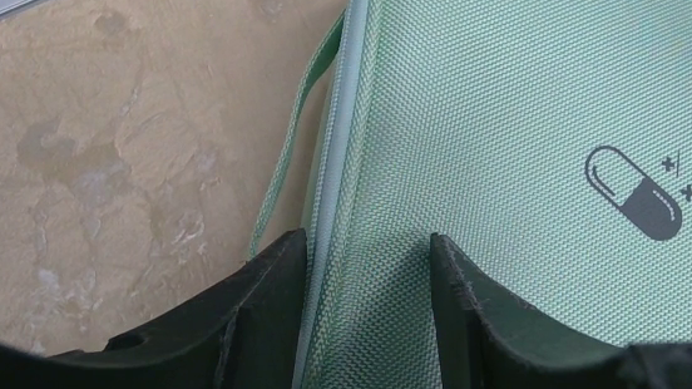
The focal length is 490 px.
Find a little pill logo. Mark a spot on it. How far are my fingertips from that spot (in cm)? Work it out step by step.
Where the fingertips would meet: pixel (367, 244), depth ≈ 14.8 cm
Little pill logo: pixel (616, 177), depth ≈ 16.6 cm
Forward = object depth − fingertip depth = 16.6 − 14.8 = 1.8 cm
Right of the fingertips ≈ 8.4 cm
Down from the fingertips ≈ -2.0 cm
Straight-line distance = √(forward² + right² + down²) = √(1.8² + 8.4² + (-2.0)²) = 8.8 cm
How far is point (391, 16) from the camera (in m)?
0.16
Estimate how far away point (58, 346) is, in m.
0.19
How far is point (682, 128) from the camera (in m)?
0.17
